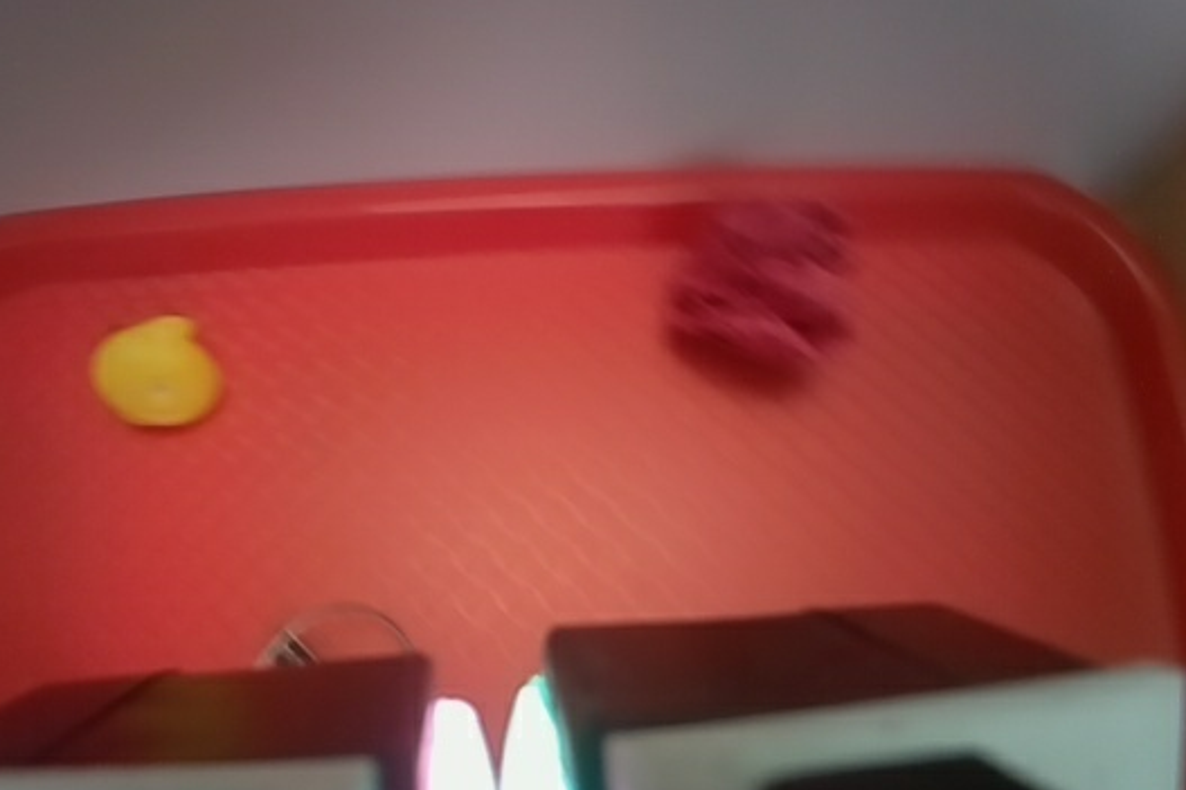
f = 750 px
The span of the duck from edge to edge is 33 millimetres.
